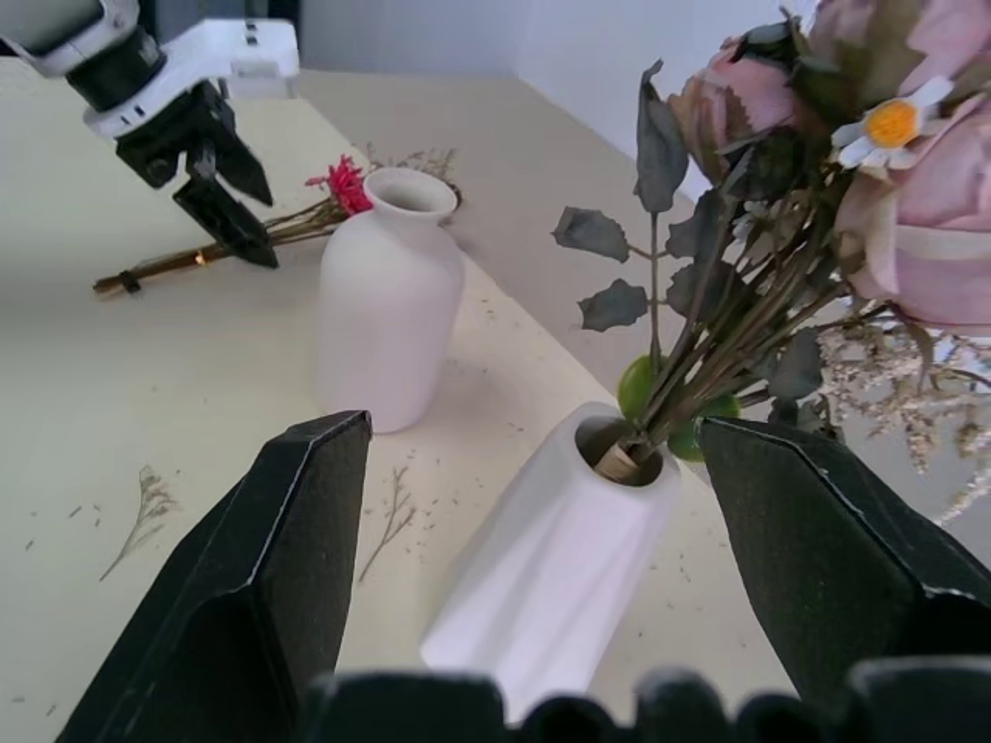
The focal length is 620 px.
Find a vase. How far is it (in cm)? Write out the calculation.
Pixel: (550, 565)
Opposite edges: (482, 524), (631, 597)
Apparent size = √((631 - 482)² + (597 - 524)²) = 166 px
True size ≈ 6.0 cm
Depth = focal length × true size / apparent size = 620 × 6.0 / 166 = 22.4 cm
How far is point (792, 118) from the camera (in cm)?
14.1
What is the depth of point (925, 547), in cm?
6.2
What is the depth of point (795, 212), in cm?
14.8
